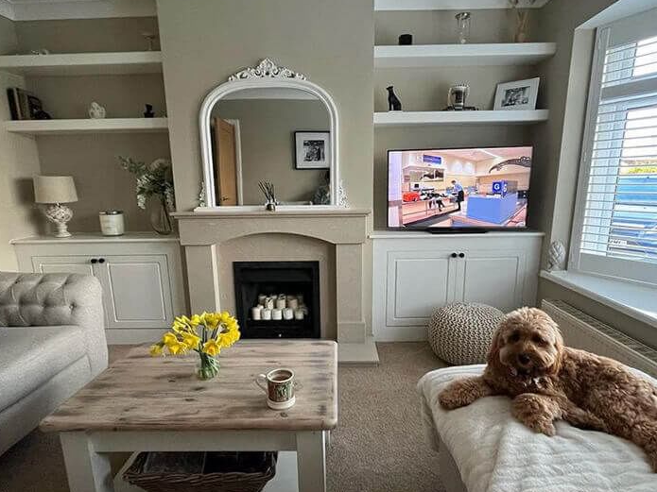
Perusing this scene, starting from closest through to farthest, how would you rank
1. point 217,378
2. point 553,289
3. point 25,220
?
point 217,378 < point 553,289 < point 25,220

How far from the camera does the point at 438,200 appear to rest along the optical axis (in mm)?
2742

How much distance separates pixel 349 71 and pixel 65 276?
7.26 feet

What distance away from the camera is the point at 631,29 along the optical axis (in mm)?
2129

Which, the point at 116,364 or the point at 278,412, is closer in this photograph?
the point at 278,412

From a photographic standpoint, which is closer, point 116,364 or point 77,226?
point 116,364

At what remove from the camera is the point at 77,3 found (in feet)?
9.22

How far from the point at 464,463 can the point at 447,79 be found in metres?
2.79

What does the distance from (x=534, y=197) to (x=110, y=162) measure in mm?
3445

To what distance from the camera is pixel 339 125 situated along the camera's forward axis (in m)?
2.57

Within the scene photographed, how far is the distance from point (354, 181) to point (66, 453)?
2138 millimetres

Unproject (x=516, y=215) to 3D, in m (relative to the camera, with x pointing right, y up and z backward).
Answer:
(1.42, 0.22, -2.68)

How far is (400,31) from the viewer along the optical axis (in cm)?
283

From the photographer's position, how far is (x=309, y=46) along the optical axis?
251cm

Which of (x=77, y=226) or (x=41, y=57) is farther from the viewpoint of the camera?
(x=77, y=226)

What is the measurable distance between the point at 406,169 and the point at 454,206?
1.53 ft

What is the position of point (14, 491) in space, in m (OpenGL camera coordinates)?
(-1.29, -1.02, -1.47)

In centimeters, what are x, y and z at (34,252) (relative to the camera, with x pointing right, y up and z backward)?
(-225, -6, -280)

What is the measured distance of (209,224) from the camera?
263 centimetres

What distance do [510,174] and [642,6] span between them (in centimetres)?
110

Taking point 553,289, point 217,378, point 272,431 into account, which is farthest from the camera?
point 553,289

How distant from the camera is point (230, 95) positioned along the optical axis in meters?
2.60

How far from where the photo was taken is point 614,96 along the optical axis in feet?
7.25
